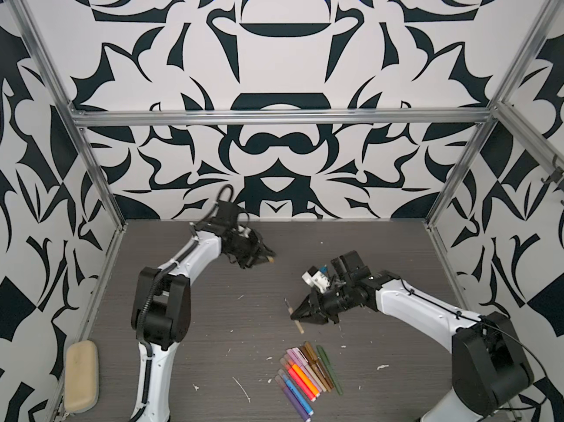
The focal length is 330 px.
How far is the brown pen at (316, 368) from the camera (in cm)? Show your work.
Real size ≈ 13.8 cm
Edges: (300, 346), (332, 391)
Size in the image = sqrt((332 - 300)^2 + (391 - 346)^2) = 55 px
Depth = focal length * real size / size in the image = 330 * 13.8 / 55 = 82.8 cm
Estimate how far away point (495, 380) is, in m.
0.462
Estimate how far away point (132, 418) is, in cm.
64.6
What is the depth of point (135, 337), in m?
0.597
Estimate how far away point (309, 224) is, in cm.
125.4
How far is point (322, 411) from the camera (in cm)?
81.2
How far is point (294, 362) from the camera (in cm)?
88.3
